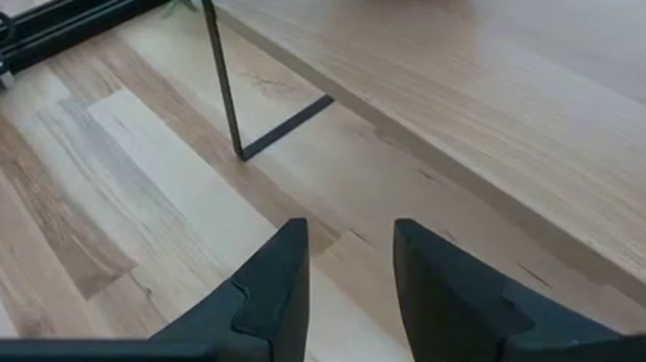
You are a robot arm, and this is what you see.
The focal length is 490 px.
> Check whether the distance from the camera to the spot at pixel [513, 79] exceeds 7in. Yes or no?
yes
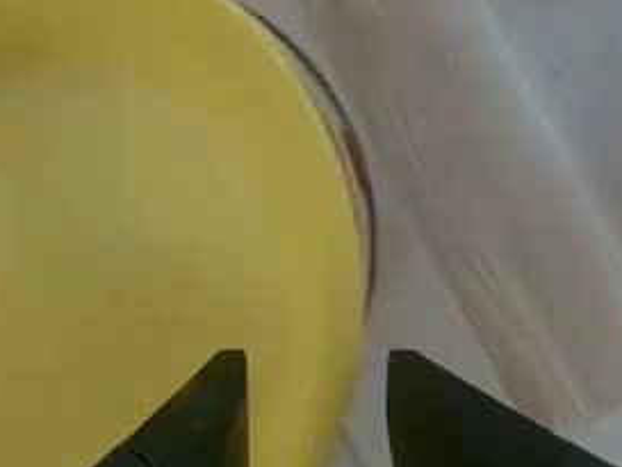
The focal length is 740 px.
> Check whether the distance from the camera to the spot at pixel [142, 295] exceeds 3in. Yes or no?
yes
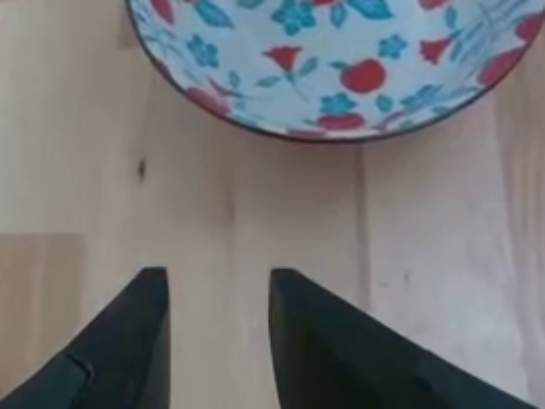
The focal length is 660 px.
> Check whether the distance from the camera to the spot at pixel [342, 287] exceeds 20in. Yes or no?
no
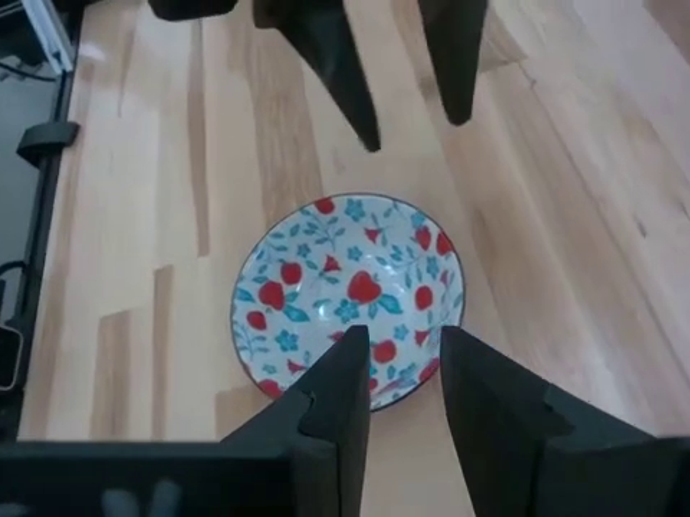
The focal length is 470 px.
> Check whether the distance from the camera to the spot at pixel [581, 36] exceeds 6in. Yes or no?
yes
